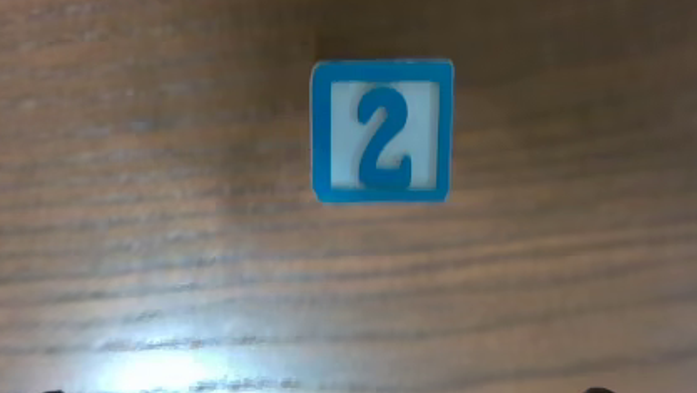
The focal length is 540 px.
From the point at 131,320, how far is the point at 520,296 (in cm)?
11.0

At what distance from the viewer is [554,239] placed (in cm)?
15.2

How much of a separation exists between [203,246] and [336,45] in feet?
0.212

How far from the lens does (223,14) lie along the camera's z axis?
0.141 metres

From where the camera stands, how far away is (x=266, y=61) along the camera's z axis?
14.3 cm

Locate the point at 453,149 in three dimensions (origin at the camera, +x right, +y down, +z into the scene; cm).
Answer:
(2.8, -1.2, 14.8)

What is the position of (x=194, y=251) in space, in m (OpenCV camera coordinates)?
(-0.043, 0.015, 0.148)

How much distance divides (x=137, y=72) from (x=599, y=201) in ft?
0.421

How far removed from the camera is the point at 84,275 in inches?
5.77

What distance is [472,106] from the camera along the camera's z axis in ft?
0.483

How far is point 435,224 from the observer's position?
0.493ft

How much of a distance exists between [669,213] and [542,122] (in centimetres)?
4.4

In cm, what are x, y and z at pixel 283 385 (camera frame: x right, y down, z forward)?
(-1.9, 5.5, 15.3)

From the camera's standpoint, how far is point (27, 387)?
5.88 inches

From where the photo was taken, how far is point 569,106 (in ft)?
0.487

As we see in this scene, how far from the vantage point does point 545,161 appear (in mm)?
150

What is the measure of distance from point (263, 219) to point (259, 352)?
3.8 centimetres
